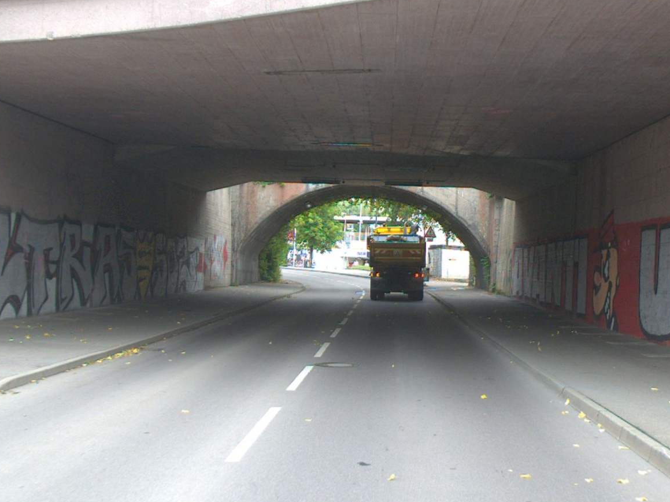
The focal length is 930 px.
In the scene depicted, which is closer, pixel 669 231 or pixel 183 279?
pixel 669 231

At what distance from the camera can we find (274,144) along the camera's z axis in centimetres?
2668

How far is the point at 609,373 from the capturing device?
13.3m

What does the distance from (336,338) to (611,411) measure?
11.6 metres

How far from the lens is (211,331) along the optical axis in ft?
74.0

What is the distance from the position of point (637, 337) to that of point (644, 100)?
5867mm

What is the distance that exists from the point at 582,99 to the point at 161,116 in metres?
9.79

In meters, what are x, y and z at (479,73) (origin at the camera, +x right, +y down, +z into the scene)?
(2.40, -2.81, 15.41)

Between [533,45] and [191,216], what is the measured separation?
27272 millimetres

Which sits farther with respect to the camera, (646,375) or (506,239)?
(506,239)

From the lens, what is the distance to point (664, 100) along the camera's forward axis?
17342mm

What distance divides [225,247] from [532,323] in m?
25.5

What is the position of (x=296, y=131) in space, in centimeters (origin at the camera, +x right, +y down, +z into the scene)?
(-95, -285, 2358)

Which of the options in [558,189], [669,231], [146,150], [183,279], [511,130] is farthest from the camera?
[183,279]

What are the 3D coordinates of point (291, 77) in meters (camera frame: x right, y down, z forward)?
(-0.74, -2.84, 16.25)

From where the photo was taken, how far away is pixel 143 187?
3162 cm

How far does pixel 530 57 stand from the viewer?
14.0 meters

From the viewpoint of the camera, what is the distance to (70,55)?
15003 millimetres

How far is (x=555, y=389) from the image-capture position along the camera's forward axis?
12400 millimetres

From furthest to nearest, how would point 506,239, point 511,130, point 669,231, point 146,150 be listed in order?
point 506,239 → point 146,150 → point 511,130 → point 669,231

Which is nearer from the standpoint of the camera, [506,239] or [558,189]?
[558,189]

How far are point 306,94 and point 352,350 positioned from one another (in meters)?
4.76

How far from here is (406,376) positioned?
13.9 metres
